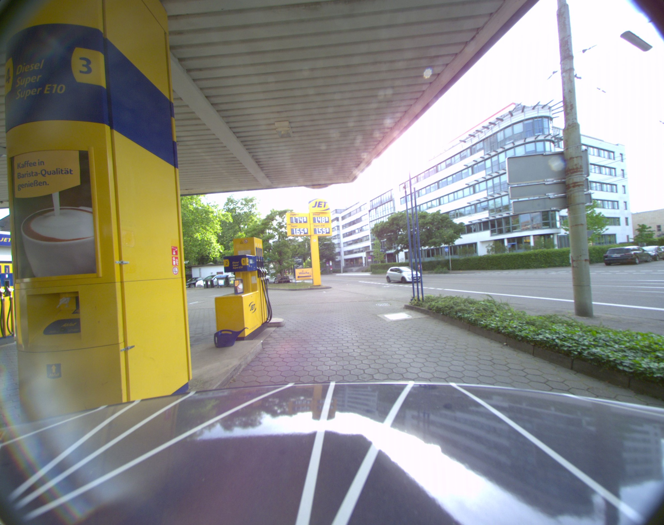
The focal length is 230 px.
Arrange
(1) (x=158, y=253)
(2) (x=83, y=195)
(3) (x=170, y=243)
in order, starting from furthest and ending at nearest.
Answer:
1. (3) (x=170, y=243)
2. (1) (x=158, y=253)
3. (2) (x=83, y=195)

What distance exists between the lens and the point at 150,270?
2339 mm

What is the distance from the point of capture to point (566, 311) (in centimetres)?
761

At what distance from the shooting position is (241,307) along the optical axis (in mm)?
4599

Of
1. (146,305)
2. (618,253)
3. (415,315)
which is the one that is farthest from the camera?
(618,253)

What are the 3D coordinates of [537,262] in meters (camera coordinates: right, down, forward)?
(21.13, -0.27, 24.09)

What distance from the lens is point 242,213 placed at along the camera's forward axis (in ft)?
197

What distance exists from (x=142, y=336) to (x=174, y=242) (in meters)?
1.07

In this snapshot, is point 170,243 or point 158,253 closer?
point 158,253

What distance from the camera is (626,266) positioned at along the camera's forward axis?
66.8 feet

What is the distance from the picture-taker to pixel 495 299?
10.7 m

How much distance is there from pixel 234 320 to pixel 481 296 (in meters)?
11.6

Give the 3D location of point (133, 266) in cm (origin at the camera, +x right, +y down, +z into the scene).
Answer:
(-185, 1, 215)

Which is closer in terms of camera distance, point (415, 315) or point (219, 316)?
point (219, 316)

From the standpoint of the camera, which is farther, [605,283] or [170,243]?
[605,283]

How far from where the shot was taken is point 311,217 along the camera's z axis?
20.8m

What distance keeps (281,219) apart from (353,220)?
50.5m

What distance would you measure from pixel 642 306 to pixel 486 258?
72.9 ft

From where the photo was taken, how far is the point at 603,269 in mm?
19302

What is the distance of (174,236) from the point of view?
274cm

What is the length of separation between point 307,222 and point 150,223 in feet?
60.7

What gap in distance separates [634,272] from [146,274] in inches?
1050

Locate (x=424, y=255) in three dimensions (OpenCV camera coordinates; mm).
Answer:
(18785, -1894, 48247)
